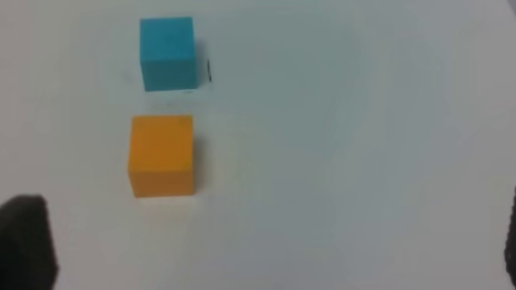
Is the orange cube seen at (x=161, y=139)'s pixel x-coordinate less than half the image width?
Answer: yes
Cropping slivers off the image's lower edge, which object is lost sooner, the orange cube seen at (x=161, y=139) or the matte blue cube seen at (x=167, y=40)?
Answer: the orange cube
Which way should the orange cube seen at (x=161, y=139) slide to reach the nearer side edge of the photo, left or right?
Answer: left
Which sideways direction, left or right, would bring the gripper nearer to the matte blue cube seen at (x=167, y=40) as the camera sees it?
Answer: left
